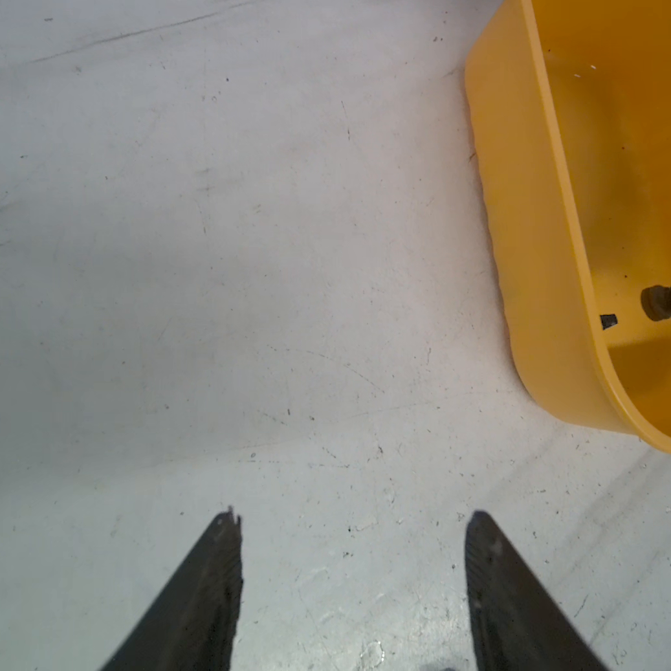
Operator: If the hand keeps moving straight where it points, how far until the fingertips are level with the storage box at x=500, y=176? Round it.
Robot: 16 centimeters along the approach axis.
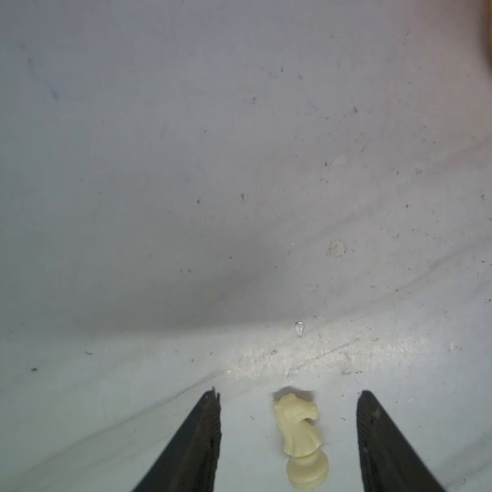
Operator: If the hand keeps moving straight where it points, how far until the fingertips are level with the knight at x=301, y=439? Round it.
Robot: 3 centimeters along the approach axis.
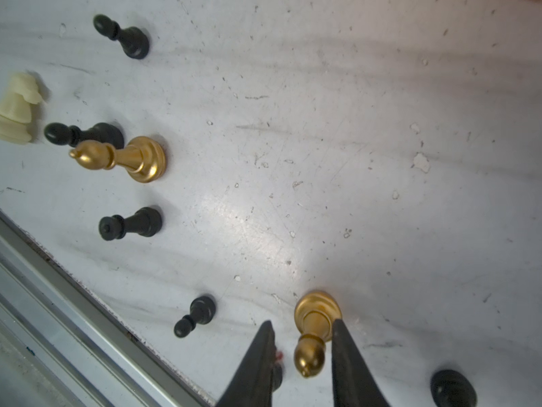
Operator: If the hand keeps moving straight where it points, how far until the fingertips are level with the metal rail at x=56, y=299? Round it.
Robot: 6 centimeters along the approach axis.
